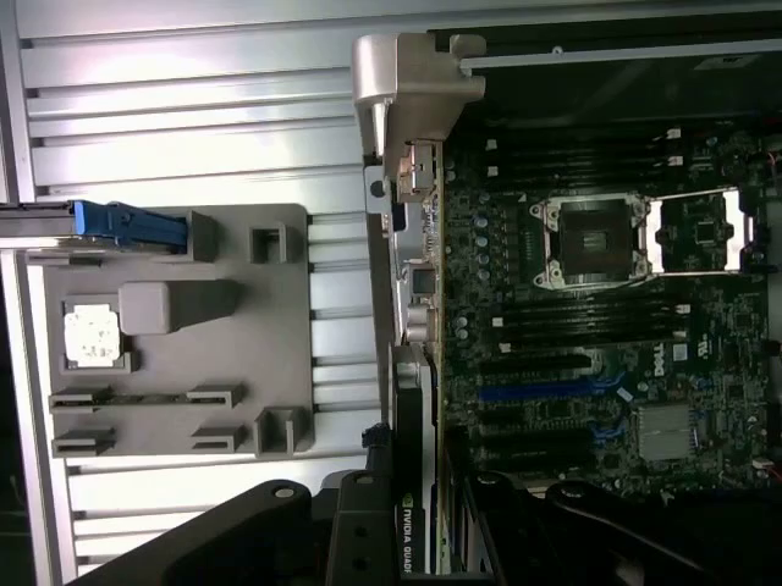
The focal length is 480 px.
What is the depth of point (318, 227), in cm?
40.1
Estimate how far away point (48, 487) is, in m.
0.41
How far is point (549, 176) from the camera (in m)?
0.38
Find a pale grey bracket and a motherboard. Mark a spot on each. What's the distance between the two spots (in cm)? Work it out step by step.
Pale grey bracket: pixel (277, 427), depth ≈ 38.7 cm
Motherboard: pixel (604, 274), depth ≈ 38.3 cm
Offset in the image plane ≈ 28.9 cm
Depth offset = 38.7 − 38.3 = 0.4 cm
Straight-line distance = √(offset in the image plane² + depth offset²) = √(28.9² + 0.4²) = 28.9 cm
